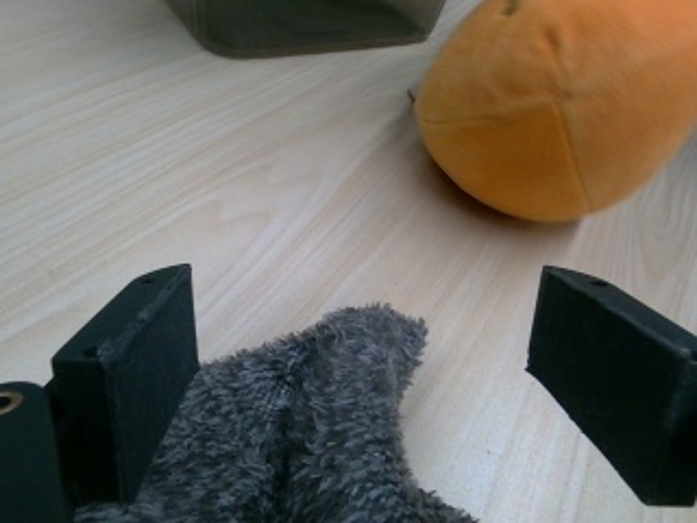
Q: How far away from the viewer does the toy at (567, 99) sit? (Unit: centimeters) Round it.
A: 18 centimeters.
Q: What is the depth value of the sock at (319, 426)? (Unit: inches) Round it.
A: 5 inches.
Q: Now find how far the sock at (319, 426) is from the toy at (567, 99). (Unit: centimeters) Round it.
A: The distance is about 15 centimeters.
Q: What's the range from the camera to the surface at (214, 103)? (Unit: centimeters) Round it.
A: It's about 27 centimeters away.
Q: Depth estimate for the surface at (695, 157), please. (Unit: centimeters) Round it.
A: Estimated at 34 centimeters.
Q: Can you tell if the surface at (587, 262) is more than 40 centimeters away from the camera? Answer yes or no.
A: No
